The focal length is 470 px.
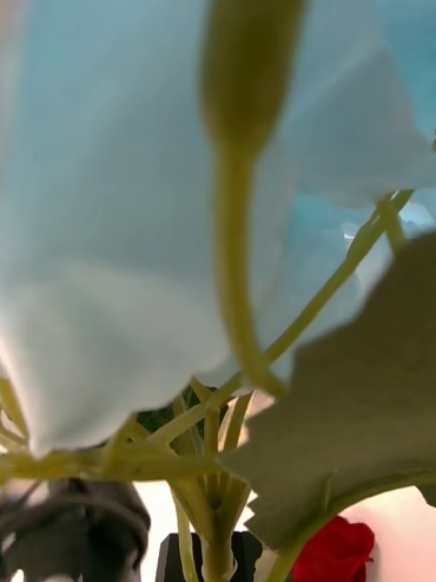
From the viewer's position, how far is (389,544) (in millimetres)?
355

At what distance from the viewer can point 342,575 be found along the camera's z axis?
334 mm

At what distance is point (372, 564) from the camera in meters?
0.355

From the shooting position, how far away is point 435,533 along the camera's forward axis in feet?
1.103

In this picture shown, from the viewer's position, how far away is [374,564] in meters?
0.355

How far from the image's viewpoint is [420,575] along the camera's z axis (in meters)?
0.328

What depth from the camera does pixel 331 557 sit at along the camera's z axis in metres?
0.337
